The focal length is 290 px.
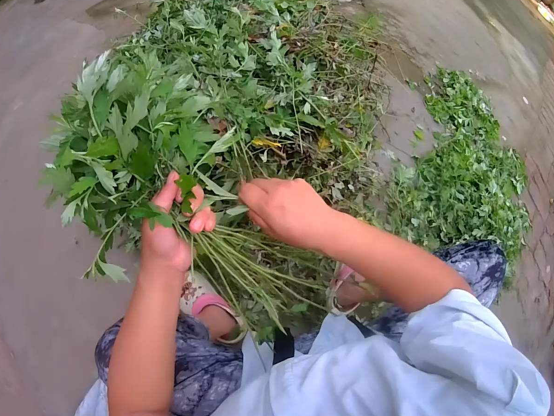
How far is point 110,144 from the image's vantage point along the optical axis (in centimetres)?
20.9

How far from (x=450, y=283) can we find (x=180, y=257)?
1.083 ft

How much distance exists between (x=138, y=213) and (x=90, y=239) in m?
0.704

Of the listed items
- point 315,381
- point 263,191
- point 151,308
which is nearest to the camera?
point 315,381

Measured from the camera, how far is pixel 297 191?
1.075 feet

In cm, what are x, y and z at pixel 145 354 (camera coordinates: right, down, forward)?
(-14.1, 16.2, 25.7)

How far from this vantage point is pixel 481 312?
0.249 m

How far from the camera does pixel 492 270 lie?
16.63 inches

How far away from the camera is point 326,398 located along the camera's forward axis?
0.223 meters

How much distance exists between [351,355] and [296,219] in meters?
0.162

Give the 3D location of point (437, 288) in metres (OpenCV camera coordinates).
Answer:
(0.192, 0.094, 0.289)

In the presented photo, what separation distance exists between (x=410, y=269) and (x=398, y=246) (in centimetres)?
3.0

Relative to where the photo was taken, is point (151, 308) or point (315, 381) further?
point (151, 308)

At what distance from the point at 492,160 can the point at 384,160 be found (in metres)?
0.570

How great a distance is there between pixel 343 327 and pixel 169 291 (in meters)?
0.262

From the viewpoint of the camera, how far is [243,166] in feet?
1.631

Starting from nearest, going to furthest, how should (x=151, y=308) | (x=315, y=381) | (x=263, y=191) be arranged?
(x=315, y=381) → (x=151, y=308) → (x=263, y=191)

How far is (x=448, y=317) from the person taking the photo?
0.255 meters

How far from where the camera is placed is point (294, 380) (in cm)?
25.0

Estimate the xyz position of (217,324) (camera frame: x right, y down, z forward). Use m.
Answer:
(-0.145, 0.293, 0.662)

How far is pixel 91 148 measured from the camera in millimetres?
199

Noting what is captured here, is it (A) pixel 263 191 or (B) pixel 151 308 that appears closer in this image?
(B) pixel 151 308

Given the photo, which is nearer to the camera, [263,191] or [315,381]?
[315,381]
